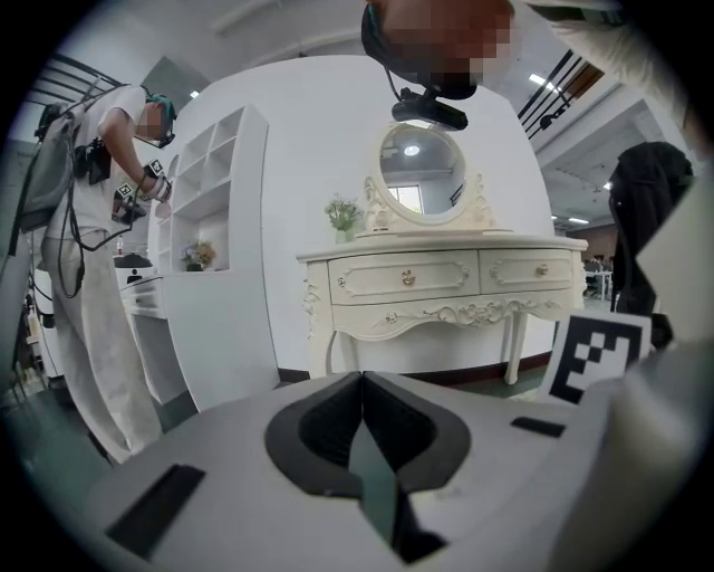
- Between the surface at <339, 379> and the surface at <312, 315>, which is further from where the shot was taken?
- Comparing the surface at <312, 315> with the surface at <339, 379>, the object at greater depth is the surface at <312, 315>.
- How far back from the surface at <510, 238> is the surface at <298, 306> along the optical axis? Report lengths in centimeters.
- Depth-wise, the surface at <298, 306> exceeds the surface at <510, 238> by 59.7 cm.
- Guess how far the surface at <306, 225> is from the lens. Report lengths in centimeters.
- Measured from the camera, the surface at <306, 225> is 88.8 cm away.
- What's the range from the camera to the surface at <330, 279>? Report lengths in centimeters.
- Looking through the camera, the surface at <330, 279> is about 44.6 cm away.
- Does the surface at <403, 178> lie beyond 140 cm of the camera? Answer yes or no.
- No
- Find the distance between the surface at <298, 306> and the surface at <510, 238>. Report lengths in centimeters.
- Measured point to point, the surface at <298, 306> and the surface at <510, 238> are 99.3 cm apart.
